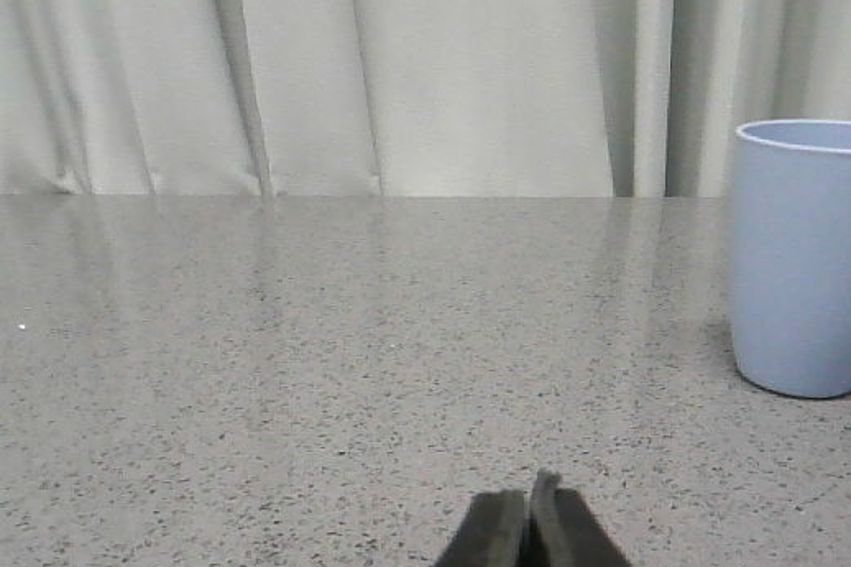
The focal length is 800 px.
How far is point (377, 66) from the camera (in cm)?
63.9
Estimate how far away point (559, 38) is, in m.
0.621
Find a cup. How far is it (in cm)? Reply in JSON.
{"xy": [832, 196], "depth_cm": 29.3}
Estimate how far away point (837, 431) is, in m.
0.316
